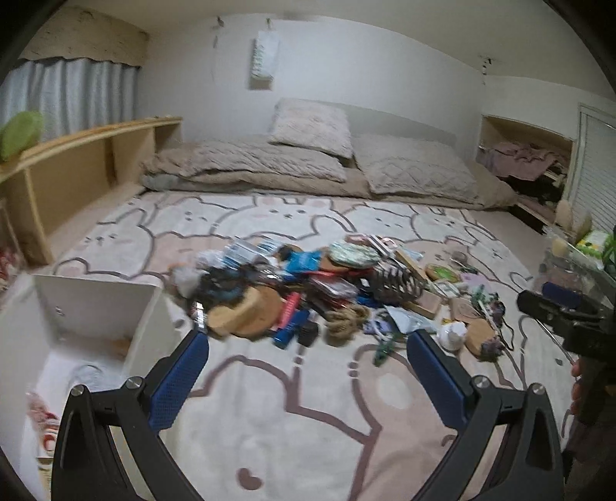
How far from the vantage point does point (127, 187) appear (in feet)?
2.569

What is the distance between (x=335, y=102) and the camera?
1.060 metres

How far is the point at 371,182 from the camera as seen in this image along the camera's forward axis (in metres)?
0.921

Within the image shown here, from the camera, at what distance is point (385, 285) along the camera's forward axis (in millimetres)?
392

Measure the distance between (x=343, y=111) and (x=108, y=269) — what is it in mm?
1190

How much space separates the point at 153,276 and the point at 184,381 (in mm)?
418

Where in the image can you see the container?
(96, 308)

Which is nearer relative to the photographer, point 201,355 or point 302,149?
point 201,355

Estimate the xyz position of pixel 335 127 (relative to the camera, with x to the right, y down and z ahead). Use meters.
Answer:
(0.142, -0.632, 0.958)

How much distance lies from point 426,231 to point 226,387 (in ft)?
2.367

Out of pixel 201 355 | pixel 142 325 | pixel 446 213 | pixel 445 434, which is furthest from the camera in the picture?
pixel 446 213

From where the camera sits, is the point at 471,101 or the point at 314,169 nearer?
the point at 314,169

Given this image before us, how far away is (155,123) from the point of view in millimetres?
749

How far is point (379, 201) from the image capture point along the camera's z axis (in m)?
0.892

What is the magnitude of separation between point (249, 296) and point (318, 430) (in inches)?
8.30

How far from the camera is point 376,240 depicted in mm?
537

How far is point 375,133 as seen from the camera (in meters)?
1.159

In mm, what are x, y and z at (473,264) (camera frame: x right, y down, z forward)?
(482, 1, 555)
